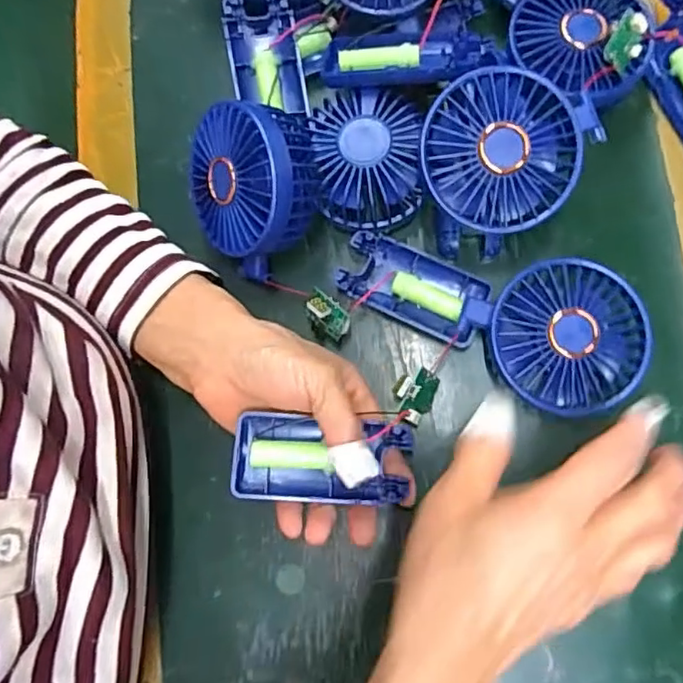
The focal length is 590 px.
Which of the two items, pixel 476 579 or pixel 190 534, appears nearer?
pixel 476 579

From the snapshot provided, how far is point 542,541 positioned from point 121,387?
20.8 cm

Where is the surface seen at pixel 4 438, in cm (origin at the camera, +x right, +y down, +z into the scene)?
(-12.7, 3.6, 23.6)

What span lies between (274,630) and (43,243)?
24.9 cm

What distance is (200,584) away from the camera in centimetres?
35.9

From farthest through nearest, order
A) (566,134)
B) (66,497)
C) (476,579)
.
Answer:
1. (566,134)
2. (66,497)
3. (476,579)

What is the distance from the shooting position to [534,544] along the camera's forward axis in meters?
0.216

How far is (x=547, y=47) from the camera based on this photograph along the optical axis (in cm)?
34.8

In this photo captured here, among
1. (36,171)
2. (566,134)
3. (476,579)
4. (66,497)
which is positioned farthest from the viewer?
(36,171)

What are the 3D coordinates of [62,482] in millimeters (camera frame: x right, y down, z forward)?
(-114, 58, 255)

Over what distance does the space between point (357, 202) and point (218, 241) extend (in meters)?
0.088

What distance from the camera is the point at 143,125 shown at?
419 mm

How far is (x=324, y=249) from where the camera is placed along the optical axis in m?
0.380

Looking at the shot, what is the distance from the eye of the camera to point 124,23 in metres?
0.439

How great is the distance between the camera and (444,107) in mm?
310

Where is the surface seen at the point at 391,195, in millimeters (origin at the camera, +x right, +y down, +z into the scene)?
(31, -89, 356)

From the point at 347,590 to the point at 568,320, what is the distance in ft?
0.655

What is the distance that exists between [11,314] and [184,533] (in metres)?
0.175

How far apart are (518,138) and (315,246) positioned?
0.143m

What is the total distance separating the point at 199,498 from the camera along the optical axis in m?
0.369

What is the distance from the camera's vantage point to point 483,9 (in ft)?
1.242

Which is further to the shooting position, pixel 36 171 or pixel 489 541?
pixel 36 171

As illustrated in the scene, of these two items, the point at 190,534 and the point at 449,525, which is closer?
the point at 449,525
